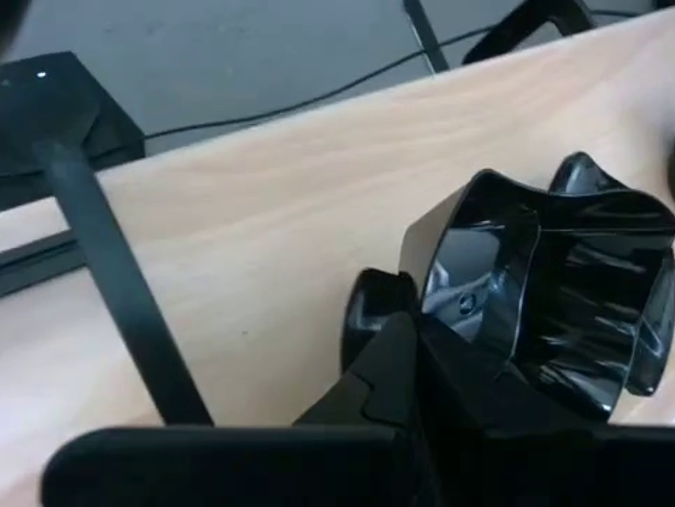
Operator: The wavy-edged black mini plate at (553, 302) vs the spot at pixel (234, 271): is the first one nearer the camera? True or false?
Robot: true
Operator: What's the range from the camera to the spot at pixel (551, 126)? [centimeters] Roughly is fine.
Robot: 23 centimeters
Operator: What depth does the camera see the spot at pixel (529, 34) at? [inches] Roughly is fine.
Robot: 18 inches
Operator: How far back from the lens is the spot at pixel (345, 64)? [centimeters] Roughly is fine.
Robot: 111 centimeters
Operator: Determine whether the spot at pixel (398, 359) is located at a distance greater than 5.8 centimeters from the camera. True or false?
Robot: true
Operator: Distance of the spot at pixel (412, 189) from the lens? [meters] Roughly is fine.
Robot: 0.19 meters
